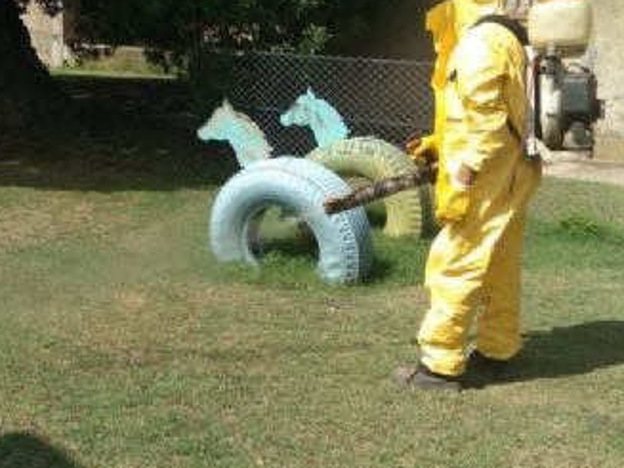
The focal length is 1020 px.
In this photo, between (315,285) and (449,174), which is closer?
(449,174)

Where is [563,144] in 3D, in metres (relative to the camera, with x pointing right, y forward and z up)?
(1.12, 4.65, 0.40)

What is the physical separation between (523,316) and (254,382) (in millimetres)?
2006

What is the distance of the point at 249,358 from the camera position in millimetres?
5007

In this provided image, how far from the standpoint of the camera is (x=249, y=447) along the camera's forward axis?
402cm

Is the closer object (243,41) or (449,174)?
(449,174)

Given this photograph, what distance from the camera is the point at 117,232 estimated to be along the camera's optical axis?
7.55 meters

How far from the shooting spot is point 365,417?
439 centimetres

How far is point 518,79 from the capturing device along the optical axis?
446 centimetres

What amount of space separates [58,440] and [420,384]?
1.68 meters

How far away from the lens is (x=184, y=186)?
9.46 meters

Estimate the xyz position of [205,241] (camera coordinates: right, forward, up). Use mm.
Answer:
(-770, 7294, -55)

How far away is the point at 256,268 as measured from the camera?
6.49 metres

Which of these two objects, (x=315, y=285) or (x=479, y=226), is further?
(x=315, y=285)

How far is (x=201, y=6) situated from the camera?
31.2 feet

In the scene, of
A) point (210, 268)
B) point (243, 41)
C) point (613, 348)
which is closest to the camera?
point (613, 348)

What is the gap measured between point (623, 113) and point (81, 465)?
8.59 m

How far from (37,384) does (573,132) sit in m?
2.64

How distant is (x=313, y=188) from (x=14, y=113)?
6748 millimetres

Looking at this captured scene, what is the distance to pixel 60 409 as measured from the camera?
4.25 m

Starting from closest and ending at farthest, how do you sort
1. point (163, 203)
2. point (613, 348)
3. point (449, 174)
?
point (449, 174) < point (613, 348) < point (163, 203)

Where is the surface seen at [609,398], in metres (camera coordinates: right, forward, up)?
(1.37, 4.79, -0.76)

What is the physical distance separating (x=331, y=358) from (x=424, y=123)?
20.1ft
